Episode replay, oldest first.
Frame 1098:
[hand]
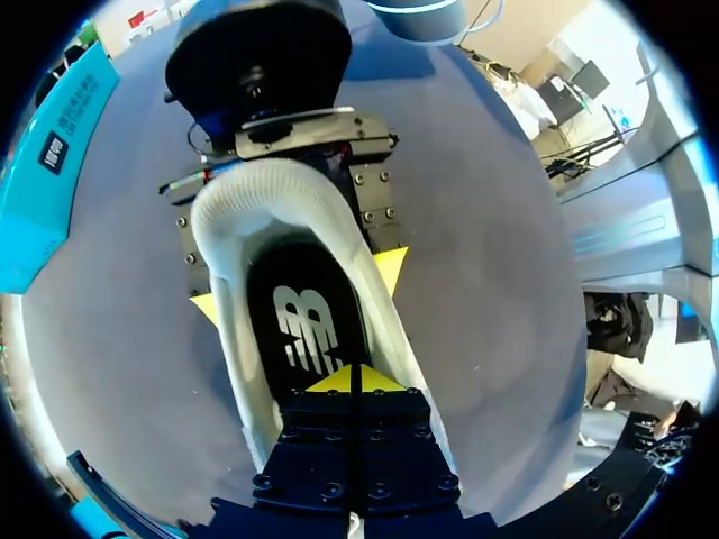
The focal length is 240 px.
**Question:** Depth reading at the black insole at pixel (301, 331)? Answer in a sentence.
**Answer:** Seen from the camera, the black insole at pixel (301, 331) lies at a depth of 4.8 inches.

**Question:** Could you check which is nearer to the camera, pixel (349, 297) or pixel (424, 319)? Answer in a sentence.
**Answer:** Of pixel (424, 319) and pixel (349, 297), the one nearer the lens is pixel (349, 297).

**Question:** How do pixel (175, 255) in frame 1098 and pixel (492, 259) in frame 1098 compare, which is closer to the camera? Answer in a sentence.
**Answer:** Of pixel (175, 255) in frame 1098 and pixel (492, 259) in frame 1098, the one in front from the camera's view is pixel (175, 255) in frame 1098.

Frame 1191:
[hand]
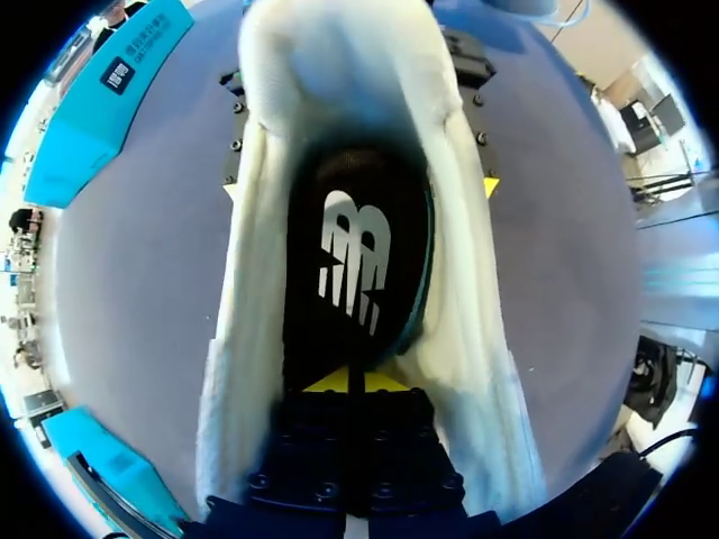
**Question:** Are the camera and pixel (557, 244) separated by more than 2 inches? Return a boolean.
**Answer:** true

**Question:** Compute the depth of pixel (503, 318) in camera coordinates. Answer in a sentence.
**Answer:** Pixel (503, 318) appears at a camera distance of 5.2 inches.

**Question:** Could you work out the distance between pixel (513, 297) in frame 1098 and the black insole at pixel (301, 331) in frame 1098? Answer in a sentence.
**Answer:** Measured point to point, pixel (513, 297) in frame 1098 and the black insole at pixel (301, 331) in frame 1098 are 7.7 inches apart.

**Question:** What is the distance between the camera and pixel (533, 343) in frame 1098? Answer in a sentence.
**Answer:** The distance between the camera and pixel (533, 343) in frame 1098 comes out to 7.6 inches.

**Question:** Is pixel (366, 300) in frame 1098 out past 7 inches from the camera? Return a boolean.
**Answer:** false

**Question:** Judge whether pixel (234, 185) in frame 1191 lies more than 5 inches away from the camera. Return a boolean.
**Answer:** false

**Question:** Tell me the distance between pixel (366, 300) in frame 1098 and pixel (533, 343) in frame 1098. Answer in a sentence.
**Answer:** The distance separating pixel (366, 300) in frame 1098 and pixel (533, 343) in frame 1098 is roughly 8.8 inches.

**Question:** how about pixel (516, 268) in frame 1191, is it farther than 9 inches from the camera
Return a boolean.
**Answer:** false

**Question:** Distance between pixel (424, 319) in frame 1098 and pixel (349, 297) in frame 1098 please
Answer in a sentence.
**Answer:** Measured in 3D, the distance from pixel (424, 319) in frame 1098 to pixel (349, 297) in frame 1098 is 3.1 inches.

